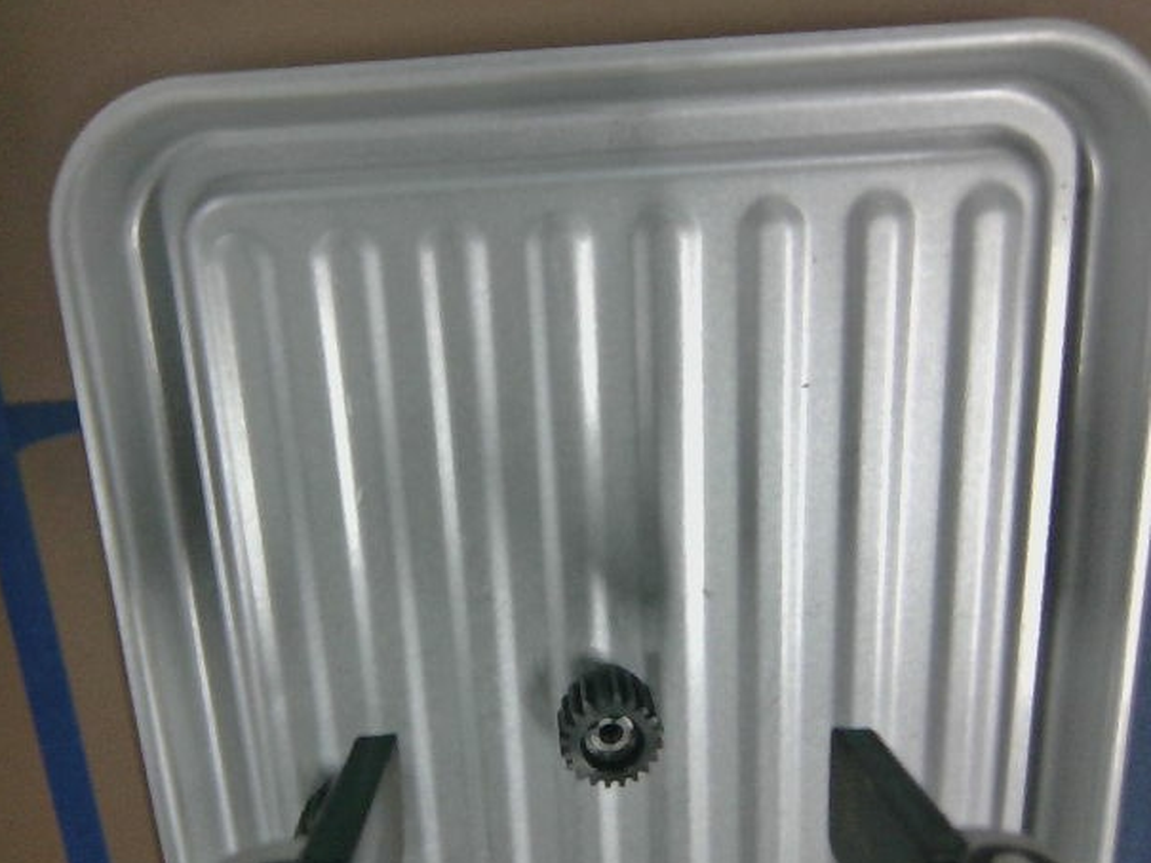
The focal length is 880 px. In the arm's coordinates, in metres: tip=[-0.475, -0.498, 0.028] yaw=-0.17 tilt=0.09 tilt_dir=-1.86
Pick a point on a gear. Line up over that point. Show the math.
Gear: pixel (611, 728)
Where the gripper would land: (607, 723)
Error right in the picture ≈ 0.001 m
Error up in the picture ≈ -0.005 m
Picture right, in the arm's axes = (cos(yaw), sin(yaw)) = (cos(-0.17), sin(-0.17)) = (0.986, -0.169)
Picture up, in the arm's axes = (-sin(yaw), cos(yaw)) = (0.169, 0.986)
Move = error right * picture right + error up * picture up = 0.001 * (0.986, -0.169) + (-0.005) * (0.169, 0.986) = (0.000, -0.005) m
Goal = tip + move = (-0.475, -0.498) + (0.000, -0.005) = (-0.475, -0.503) m
Distance to move = sqrt(0.000^2 + (-0.005)^2) = 0.005 m
Lined up before the move (within 0.02 m)? 0.005 < 0.02, so yes
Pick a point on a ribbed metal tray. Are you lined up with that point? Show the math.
Ribbed metal tray: pixel (708, 364)
Where the gripper would land: (607, 723)
Error right in the picture ≈ 0.019 m
Error up in the picture ≈ 0.071 m
Picture right, in the arm's axes = (cos(yaw), sin(yaw)) = (cos(-0.17), sin(-0.17)) = (0.986, -0.169)
Picture up, in the arm's axes = (-sin(yaw), cos(yaw)) = (0.169, 0.986)
Move = error right * picture right + error up * picture up = 0.019 * (0.986, -0.169) + 0.071 * (0.169, 0.986) = (0.031, 0.067) m
Goal = tip + move = (-0.475, -0.498) + (0.031, 0.067) = (-0.444, -0.431) m
Distance to move = sqrt(0.031^2 + 0.067^2) = 0.074 m
Lined up (within 0.02 m)? 0.074 >= 0.02, so no
